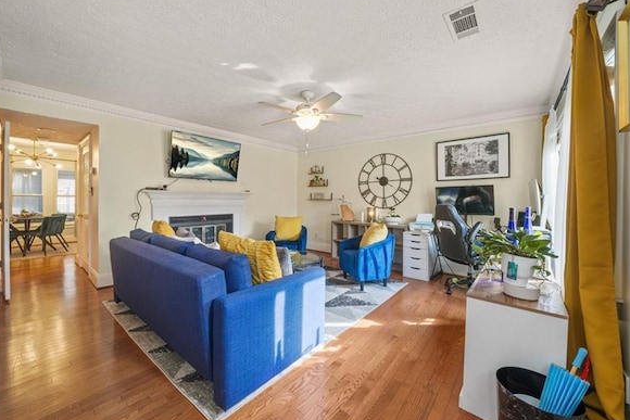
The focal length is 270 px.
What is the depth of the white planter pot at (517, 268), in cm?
147.5
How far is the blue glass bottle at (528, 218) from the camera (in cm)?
182.5
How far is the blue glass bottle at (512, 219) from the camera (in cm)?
174.2
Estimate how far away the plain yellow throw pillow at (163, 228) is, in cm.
318.6
